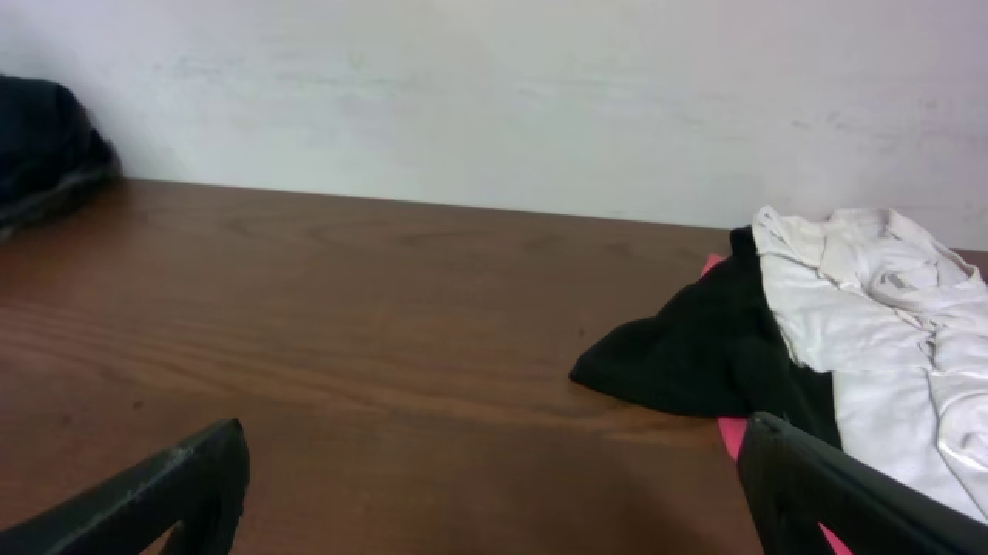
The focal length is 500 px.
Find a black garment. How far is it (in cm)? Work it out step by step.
Position in the image: (59, 164)
Endpoints: (59, 85), (59, 215)
Apparent span = 215 - 85 = 130 px
Real span ~ 15.2 cm
Distance from the camera = focal length * real span / apparent span = 500 * 15.2 / 130 = 58.5 cm
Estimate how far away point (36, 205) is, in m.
0.533
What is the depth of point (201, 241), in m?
0.517
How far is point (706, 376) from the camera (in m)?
0.346
